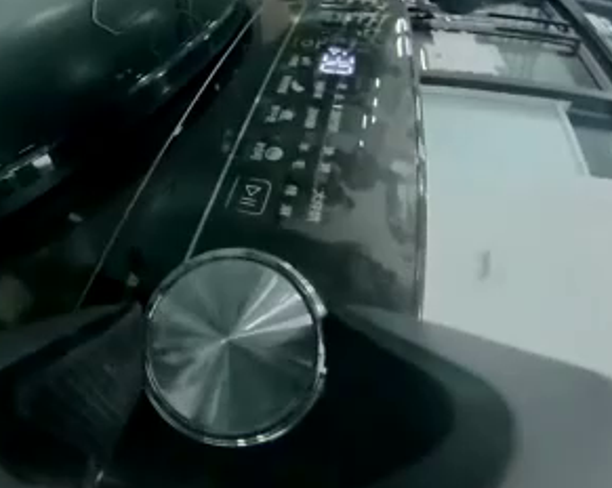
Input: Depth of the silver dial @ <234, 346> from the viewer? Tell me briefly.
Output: Roughly 10.0 cm from the viewpoint.
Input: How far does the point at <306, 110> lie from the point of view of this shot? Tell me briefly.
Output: I'd estimate 17.3 cm.
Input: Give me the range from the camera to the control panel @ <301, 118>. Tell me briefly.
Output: About 16.9 cm.
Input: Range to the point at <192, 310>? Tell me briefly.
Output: Close to 10.2 cm.
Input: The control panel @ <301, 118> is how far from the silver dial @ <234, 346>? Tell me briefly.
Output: Best guess: 12.5 cm.
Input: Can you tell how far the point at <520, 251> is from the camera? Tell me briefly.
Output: Close to 92.6 cm.
